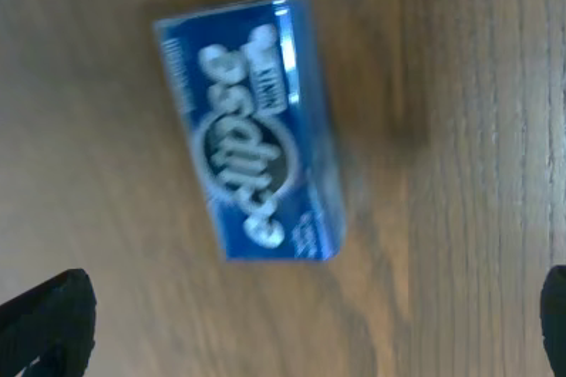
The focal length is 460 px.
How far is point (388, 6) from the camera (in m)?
0.126
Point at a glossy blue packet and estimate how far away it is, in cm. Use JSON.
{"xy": [236, 47], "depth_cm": 11.8}
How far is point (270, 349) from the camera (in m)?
0.187
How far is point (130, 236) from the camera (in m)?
0.183
